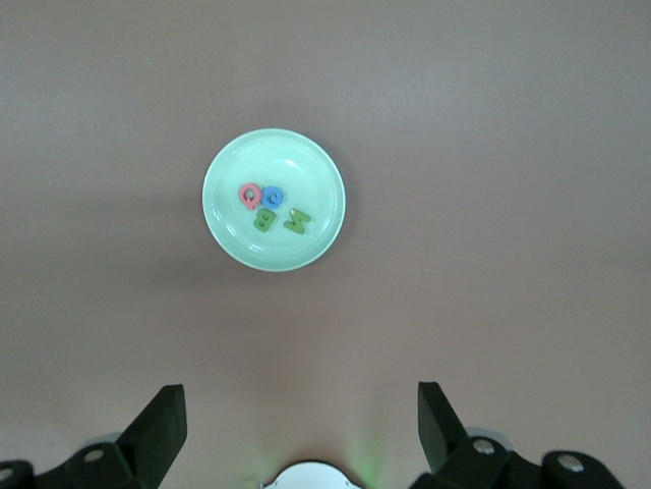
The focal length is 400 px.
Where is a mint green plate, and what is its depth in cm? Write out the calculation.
Location: (279, 158)
Opposite edges: (223, 149), (325, 251)
Size in the image = √((325 - 223)² + (251 - 149)²) = 144 px
True size ≈ 19.7 cm
Distance from the camera = focal length · true size / size in the image = 400 · 19.7 / 144 = 54.7 cm
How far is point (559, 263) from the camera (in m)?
0.589
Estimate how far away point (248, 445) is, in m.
0.681
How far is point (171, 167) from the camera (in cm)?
56.0
